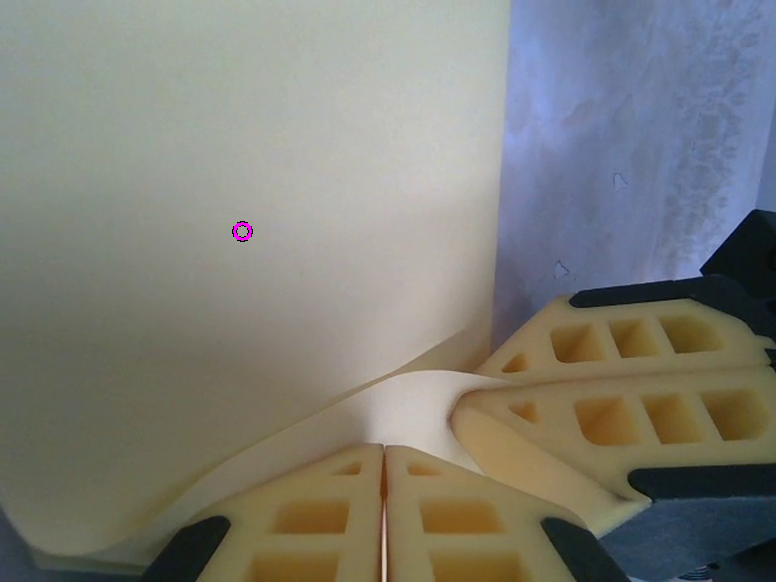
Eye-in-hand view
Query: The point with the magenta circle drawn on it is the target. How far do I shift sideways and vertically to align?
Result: 20 mm left and 51 mm up.
